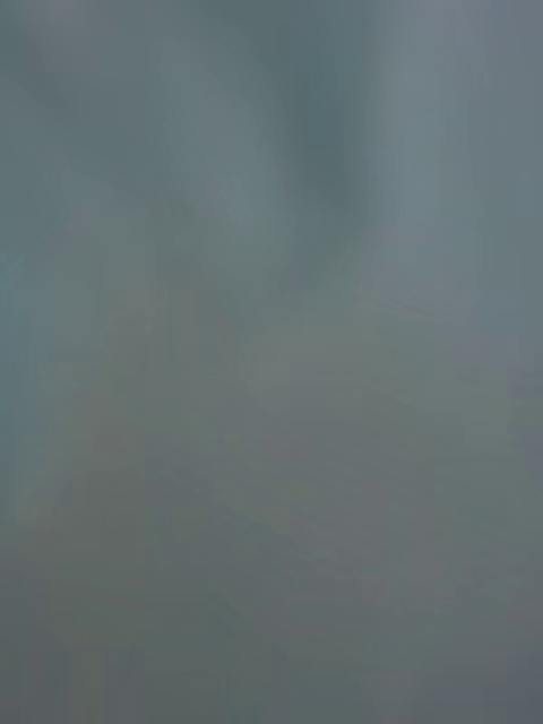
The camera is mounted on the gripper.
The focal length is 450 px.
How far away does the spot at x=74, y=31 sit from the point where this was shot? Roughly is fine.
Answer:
About 8 cm
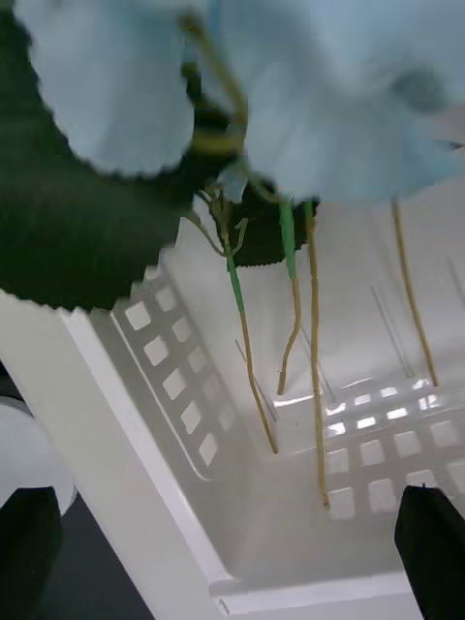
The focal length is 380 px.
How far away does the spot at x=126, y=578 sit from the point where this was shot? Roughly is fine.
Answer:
About 43 cm
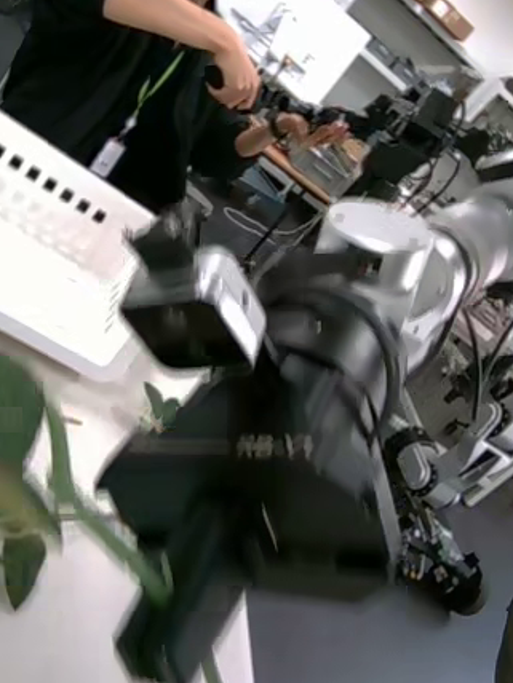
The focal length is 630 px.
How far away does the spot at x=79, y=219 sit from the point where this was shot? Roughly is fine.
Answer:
About 82 cm
